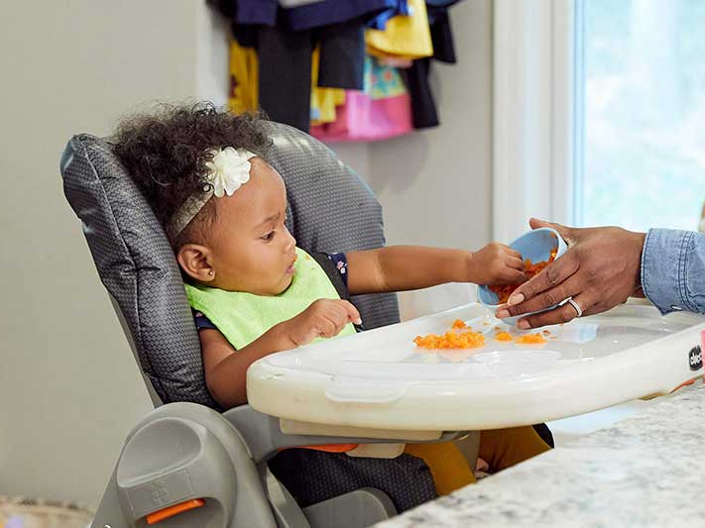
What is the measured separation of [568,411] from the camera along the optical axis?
0.89 m

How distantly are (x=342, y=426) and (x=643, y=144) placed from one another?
1.93 metres

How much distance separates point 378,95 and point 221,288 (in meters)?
1.32

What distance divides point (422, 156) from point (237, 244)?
59.6 inches

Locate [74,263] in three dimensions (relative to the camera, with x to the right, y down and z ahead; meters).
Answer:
(-0.67, 0.00, 2.42)

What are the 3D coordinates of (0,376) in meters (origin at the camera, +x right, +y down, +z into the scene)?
(-0.90, 0.29, 2.57)

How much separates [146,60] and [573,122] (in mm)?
1183

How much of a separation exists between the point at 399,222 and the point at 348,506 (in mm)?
1826

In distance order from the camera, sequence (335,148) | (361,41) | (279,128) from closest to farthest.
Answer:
1. (279,128)
2. (361,41)
3. (335,148)

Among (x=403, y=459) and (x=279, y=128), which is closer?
(x=403, y=459)

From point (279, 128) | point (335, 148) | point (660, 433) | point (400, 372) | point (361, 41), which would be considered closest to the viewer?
point (660, 433)

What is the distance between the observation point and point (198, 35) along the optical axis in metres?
2.24

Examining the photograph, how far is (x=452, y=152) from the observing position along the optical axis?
9.20 feet

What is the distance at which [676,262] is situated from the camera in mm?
1183

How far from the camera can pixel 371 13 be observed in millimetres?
2381

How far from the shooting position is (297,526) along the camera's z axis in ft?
3.92

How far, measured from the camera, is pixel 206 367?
4.23ft

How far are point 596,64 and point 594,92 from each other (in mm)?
75

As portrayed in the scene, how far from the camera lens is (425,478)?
1.16 meters

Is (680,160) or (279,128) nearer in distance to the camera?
(279,128)

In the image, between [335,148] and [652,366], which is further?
[335,148]

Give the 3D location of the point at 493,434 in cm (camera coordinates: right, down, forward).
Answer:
(19, 23, 137)

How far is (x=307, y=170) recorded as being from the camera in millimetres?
1624
